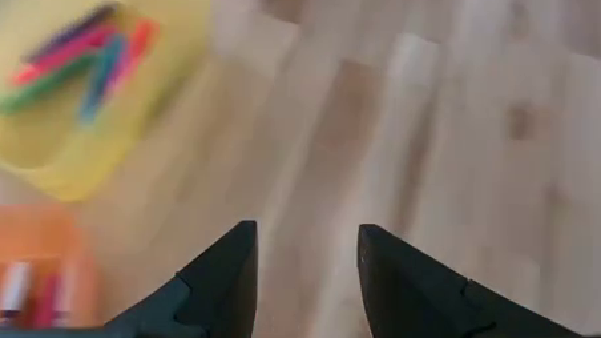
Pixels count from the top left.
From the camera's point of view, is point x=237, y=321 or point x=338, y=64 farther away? point x=338, y=64
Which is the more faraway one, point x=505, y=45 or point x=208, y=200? point x=505, y=45
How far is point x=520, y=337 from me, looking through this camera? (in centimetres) 5.9 cm
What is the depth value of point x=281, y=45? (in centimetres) 35.7 cm
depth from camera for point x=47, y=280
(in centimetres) 24.9 cm
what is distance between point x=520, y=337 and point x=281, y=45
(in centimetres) 32.7 cm
